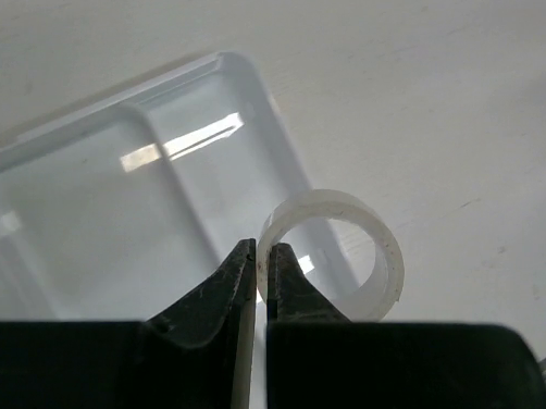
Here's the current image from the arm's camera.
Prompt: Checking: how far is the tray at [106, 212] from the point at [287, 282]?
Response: About 0.194 metres, straight-line.

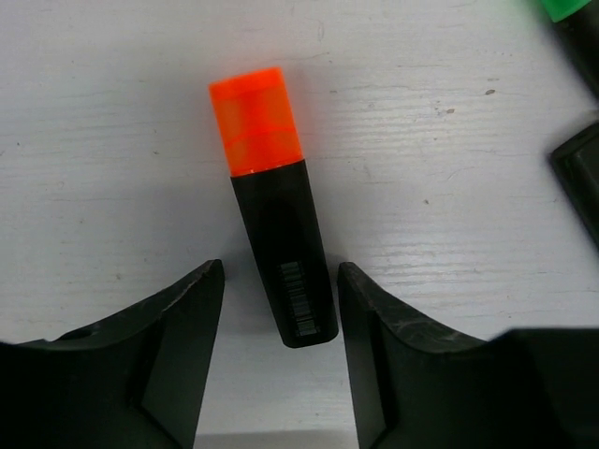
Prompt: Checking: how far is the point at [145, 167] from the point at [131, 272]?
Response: About 0.045 metres, straight-line.

